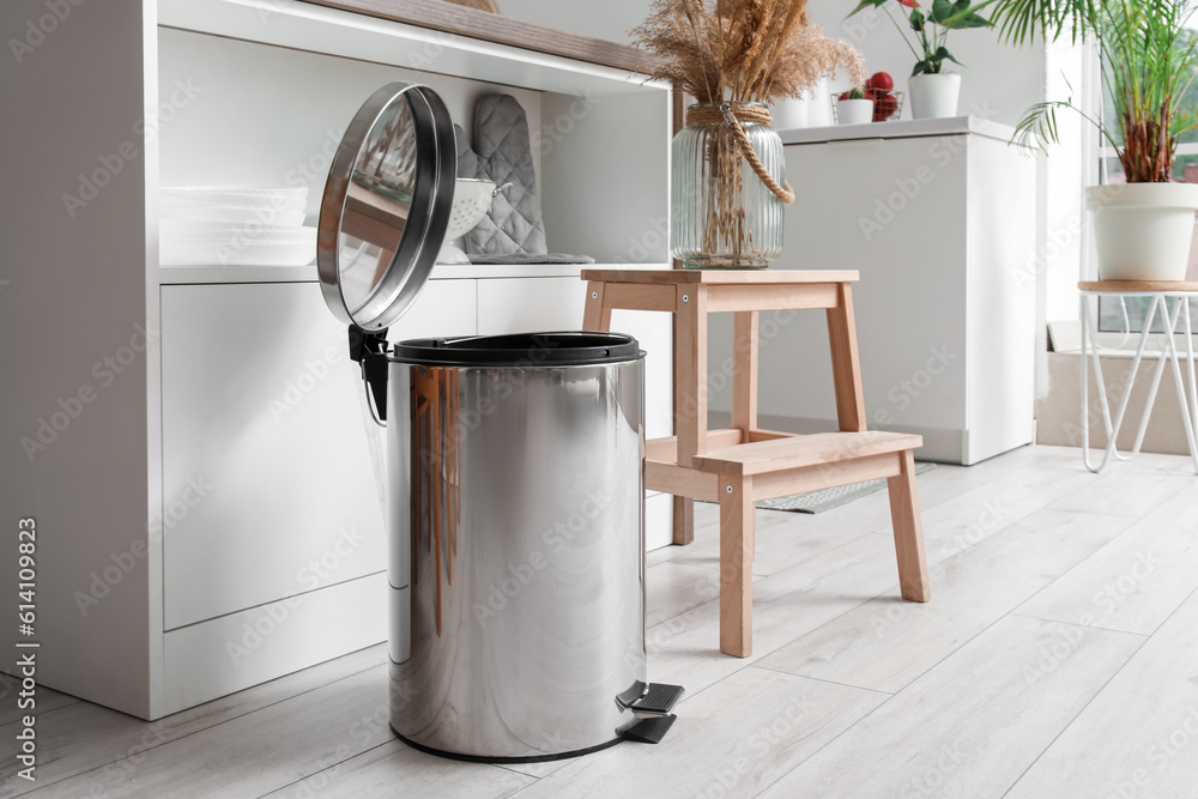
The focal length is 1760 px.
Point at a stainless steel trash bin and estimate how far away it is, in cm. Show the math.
Pixel: (489, 480)
Edge pixels: (379, 92), (570, 754)
Apparent size = sqrt((570 - 379)^2 + (754 - 92)^2) = 689 px
Real size ≈ 88.4 cm
Distance = focal length * real size / apparent size = 1760 * 88.4 / 689 = 225.8 cm
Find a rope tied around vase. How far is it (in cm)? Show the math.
Pixel: (743, 138)
Edge pixels: (713, 104), (793, 201)
Apparent size = sqrt((793 - 713)^2 + (201 - 104)^2) = 126 px
Real size ≈ 19.6 cm
Distance = focal length * real size / apparent size = 1760 * 19.6 / 126 = 273.8 cm
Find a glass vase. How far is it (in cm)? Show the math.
Pixel: (725, 198)
Edge pixels: (713, 103), (727, 268)
Apparent size = sqrt((727 - 713)^2 + (268 - 103)^2) = 166 px
Real size ≈ 26.1 cm
Distance = focal length * real size / apparent size = 1760 * 26.1 / 166 = 276.7 cm
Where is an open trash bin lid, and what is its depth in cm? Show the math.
Pixel: (386, 206)
Edge pixels: (357, 326), (415, 84)
Apparent size = sqrt((415 - 357)^2 + (326 - 84)^2) = 249 px
Real size ≈ 34.4 cm
Distance = focal length * real size / apparent size = 1760 * 34.4 / 249 = 243.1 cm
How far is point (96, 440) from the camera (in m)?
2.36
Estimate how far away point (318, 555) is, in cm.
255.2
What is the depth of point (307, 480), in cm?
252.3
